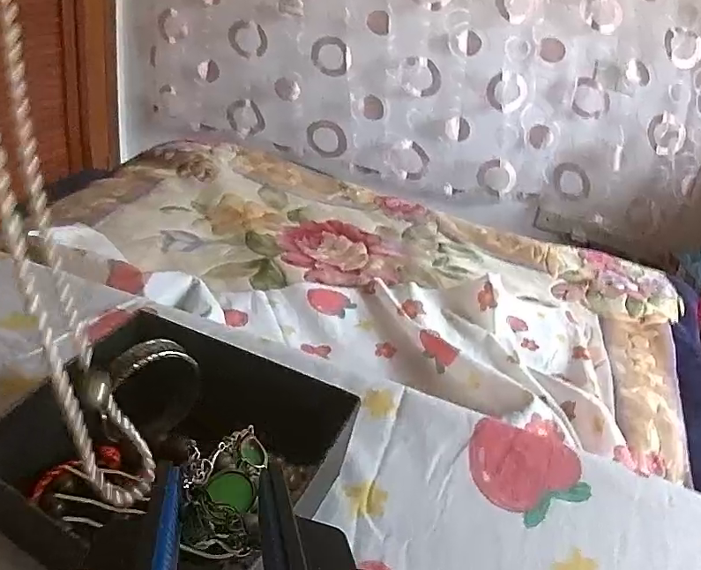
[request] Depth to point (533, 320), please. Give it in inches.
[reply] 38.9 in.
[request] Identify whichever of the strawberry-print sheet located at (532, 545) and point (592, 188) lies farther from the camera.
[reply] Point (592, 188).
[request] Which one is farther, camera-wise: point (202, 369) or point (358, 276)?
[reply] Point (358, 276).
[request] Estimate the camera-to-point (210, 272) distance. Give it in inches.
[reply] 36.9 in.
